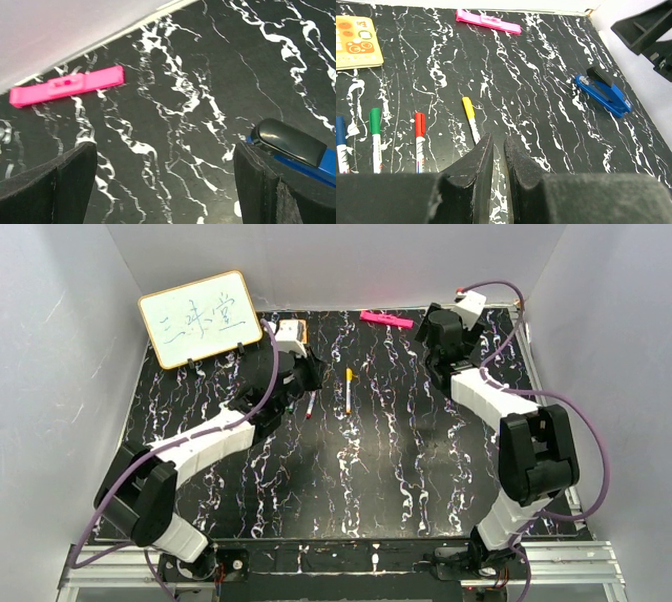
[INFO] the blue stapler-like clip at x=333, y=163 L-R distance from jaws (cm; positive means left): -14.6
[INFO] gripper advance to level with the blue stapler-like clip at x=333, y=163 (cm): 4.5
